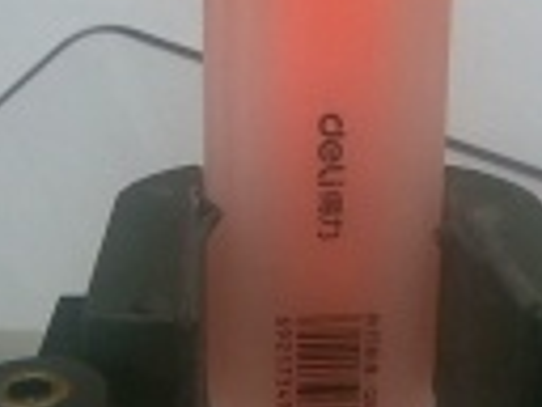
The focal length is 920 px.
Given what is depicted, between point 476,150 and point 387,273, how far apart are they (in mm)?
163

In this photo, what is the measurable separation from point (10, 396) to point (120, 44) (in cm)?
24.9

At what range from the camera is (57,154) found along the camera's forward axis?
0.28 m

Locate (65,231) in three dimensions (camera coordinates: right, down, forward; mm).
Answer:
(-58, 8, 257)

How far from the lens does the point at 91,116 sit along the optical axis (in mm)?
289

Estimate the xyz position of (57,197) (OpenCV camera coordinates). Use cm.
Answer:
(-6.2, -0.2, 26.7)

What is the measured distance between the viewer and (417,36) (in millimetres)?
89

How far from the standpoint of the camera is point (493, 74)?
268 millimetres

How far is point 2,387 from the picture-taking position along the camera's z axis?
0.239 ft

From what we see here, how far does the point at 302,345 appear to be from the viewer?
3.65 inches

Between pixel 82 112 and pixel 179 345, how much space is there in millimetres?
225

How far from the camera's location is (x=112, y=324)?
0.246 feet

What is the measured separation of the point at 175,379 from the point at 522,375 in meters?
0.03

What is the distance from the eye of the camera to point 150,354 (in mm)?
75

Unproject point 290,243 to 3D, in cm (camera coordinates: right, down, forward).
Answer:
(0.2, 0.4, 9.2)

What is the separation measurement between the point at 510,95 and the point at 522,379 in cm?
19.6

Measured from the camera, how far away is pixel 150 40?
30.9 cm
